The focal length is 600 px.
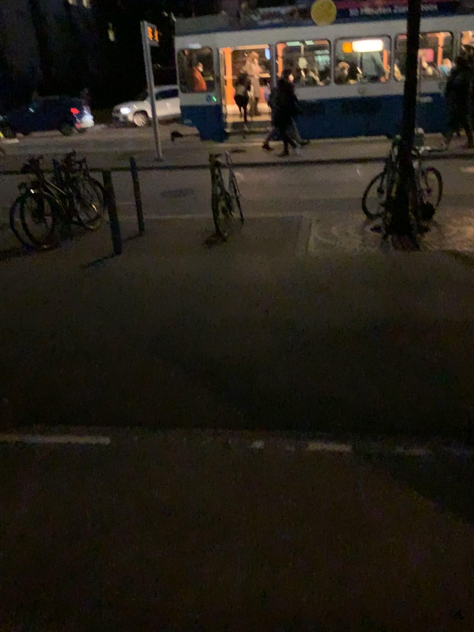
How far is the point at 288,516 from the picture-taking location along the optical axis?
2186mm

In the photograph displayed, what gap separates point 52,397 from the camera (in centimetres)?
347

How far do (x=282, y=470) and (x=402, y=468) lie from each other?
0.47m

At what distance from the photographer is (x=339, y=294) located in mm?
4933

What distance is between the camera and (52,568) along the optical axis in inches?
79.6

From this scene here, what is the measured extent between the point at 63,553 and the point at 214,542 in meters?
0.52

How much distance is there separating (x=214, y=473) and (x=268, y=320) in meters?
2.12

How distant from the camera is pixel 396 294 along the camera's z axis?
4887 mm

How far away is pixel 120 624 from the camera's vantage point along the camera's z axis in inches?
70.4

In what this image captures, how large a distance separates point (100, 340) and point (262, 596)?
2733mm

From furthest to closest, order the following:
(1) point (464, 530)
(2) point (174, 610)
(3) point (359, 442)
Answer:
(3) point (359, 442), (1) point (464, 530), (2) point (174, 610)

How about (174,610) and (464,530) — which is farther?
(464,530)

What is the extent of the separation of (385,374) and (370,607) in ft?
6.31

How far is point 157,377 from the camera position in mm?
3692

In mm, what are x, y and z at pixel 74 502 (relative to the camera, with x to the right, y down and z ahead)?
(-622, 715, 2331)

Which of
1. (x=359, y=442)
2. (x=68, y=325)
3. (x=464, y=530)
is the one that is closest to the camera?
(x=464, y=530)

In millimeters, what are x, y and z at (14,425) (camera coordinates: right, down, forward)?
(-1138, 562, 3098)

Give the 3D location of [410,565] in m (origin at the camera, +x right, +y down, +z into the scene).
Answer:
(0.55, 0.78, 1.93)

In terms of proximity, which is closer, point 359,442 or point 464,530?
point 464,530

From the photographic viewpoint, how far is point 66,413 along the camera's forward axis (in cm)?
326

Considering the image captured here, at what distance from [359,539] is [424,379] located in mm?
1622

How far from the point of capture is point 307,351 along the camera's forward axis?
3.93 m

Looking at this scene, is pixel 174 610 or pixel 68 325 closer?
pixel 174 610
